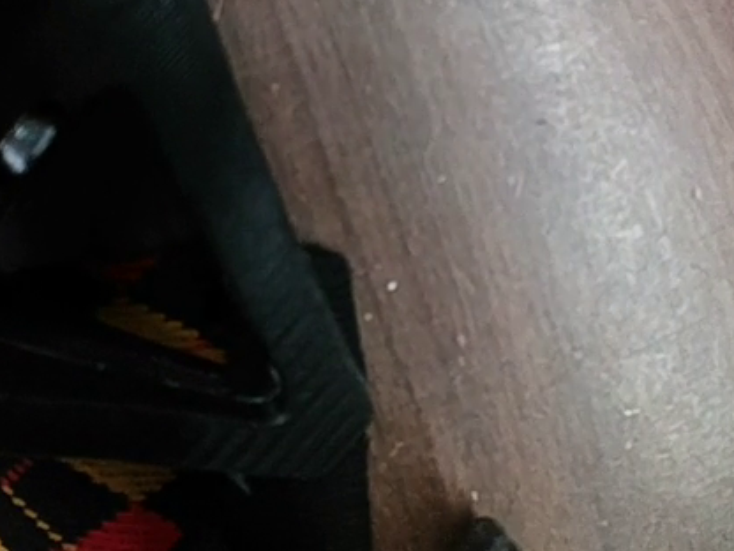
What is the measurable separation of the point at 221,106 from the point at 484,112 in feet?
0.180

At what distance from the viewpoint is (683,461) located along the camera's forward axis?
0.096m

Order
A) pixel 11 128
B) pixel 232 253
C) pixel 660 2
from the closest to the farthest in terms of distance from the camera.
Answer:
1. pixel 11 128
2. pixel 232 253
3. pixel 660 2

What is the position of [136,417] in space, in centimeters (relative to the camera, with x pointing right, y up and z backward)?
(-2.7, -1.7, -6.6)

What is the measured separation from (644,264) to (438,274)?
3.6 cm

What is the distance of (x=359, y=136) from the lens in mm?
98

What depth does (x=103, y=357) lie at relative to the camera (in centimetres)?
7.0

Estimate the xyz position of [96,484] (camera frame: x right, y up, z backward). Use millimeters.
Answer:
(-48, -38, -94)

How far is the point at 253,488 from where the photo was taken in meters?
0.094

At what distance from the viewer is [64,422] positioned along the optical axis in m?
0.060

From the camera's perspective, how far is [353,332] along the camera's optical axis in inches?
3.80

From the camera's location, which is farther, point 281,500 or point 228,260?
point 281,500

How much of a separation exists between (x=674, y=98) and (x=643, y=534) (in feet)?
0.263

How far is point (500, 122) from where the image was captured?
9.6 centimetres

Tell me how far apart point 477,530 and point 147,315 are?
6.5 centimetres

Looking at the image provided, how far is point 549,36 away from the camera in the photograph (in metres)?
0.095

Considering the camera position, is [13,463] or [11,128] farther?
[13,463]

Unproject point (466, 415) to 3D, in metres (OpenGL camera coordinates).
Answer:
(0.017, -0.024, -0.099)

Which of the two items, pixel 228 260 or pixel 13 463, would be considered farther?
pixel 13 463

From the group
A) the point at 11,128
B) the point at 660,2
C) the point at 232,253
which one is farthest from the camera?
the point at 660,2

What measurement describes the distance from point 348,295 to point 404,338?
0.012 m

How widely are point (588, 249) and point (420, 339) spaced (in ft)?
0.106

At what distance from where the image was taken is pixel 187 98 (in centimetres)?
5.2
